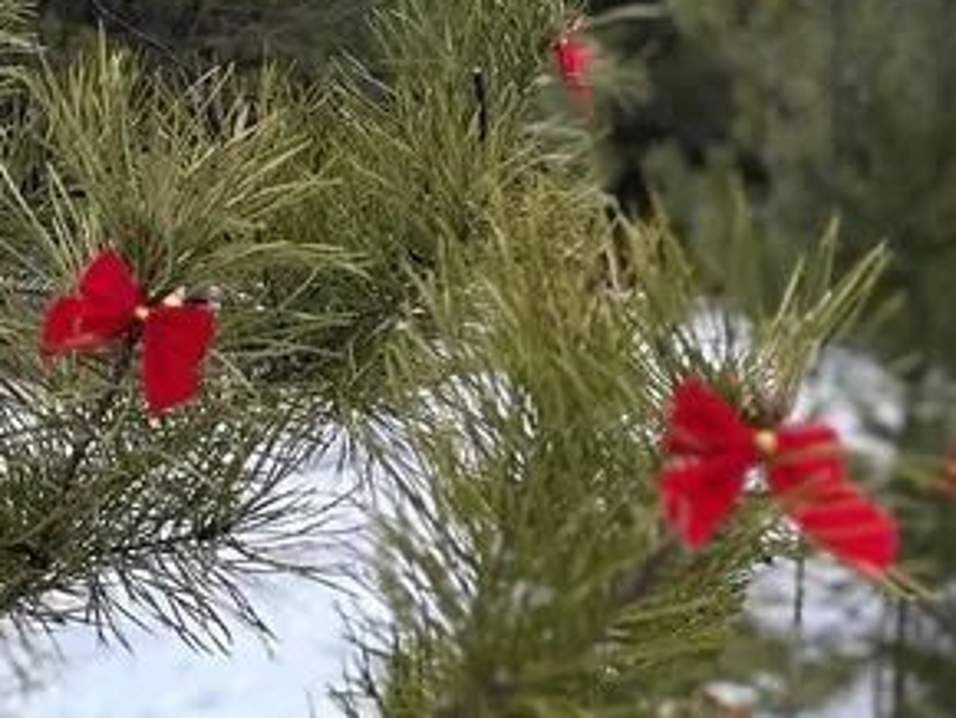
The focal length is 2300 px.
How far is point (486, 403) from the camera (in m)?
0.915
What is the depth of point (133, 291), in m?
0.956
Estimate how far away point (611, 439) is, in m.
0.904
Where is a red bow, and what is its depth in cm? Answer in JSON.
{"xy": [789, 479], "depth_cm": 84.0}
